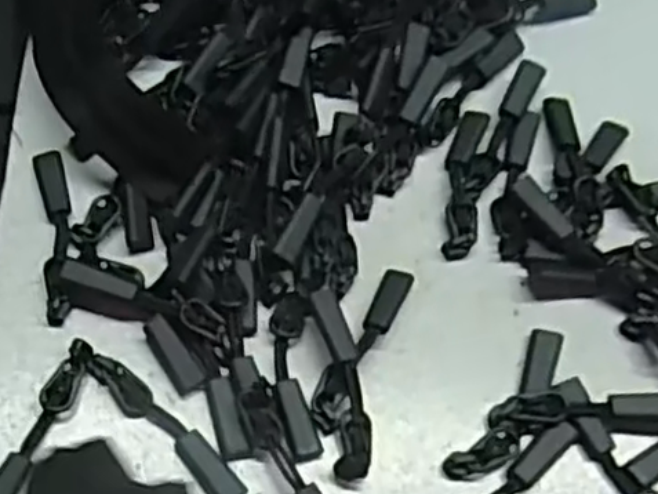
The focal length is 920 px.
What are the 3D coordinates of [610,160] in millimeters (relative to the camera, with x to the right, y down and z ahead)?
(92, -28, 324)

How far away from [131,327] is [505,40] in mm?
170

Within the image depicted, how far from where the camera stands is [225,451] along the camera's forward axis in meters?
0.257

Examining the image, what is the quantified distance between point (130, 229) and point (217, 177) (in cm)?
3.3

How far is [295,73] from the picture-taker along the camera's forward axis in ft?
1.029

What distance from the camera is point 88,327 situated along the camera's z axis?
27.1cm

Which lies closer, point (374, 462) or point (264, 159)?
point (374, 462)

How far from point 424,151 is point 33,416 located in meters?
0.154

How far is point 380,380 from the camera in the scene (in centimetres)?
27.8

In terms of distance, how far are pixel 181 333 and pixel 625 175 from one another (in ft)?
0.513

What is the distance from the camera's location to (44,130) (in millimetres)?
304

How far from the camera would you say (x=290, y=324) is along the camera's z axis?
0.919 feet

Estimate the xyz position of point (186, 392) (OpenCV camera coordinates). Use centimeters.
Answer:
(-4.2, 4.3, 26.7)

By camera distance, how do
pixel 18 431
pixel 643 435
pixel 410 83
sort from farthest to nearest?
pixel 410 83, pixel 643 435, pixel 18 431

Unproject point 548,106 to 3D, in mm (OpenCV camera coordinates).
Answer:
(74, -47, 333)

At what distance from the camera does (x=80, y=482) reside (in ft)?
0.646

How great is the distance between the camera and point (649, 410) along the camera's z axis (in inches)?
10.95

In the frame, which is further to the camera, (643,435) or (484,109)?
(484,109)

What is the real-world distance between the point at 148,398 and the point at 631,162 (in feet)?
0.586

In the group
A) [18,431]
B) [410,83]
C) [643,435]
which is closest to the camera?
[18,431]

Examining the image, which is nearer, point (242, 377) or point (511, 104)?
point (242, 377)

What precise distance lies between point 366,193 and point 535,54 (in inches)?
3.49

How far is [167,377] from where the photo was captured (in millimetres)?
269
